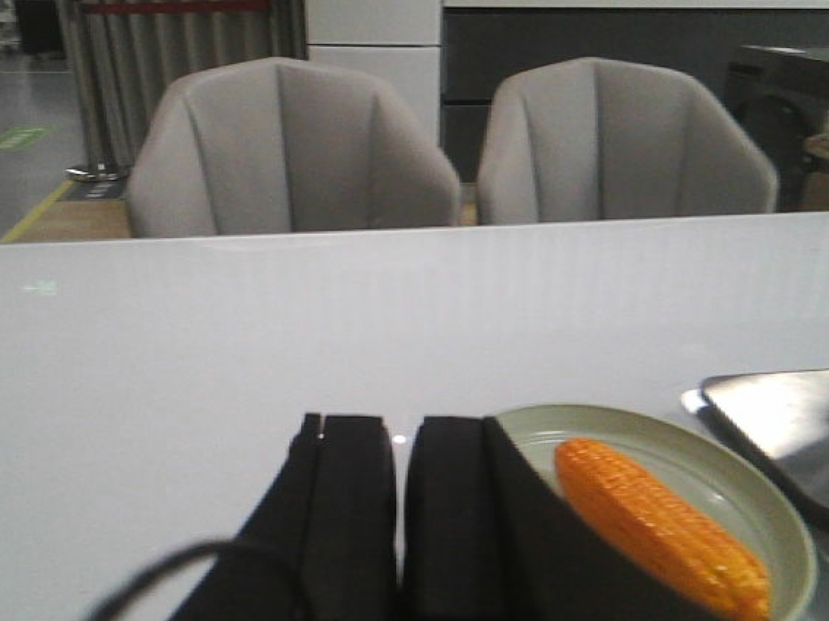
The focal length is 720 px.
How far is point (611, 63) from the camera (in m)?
1.24
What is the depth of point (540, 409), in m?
0.48
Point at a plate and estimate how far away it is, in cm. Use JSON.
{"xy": [765, 526], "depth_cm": 39.1}
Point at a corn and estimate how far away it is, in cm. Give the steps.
Position in the image: (658, 523)
Opposite edges: (555, 451), (768, 613)
Size in pixels = √((768 − 555)² + (613 − 451)²) = 268 px
True size ≈ 13.2 cm
Distance = focal length × true size ÷ size in pixels = 720 × 13.2 ÷ 268 = 35.5 cm
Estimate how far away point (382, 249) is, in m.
0.86
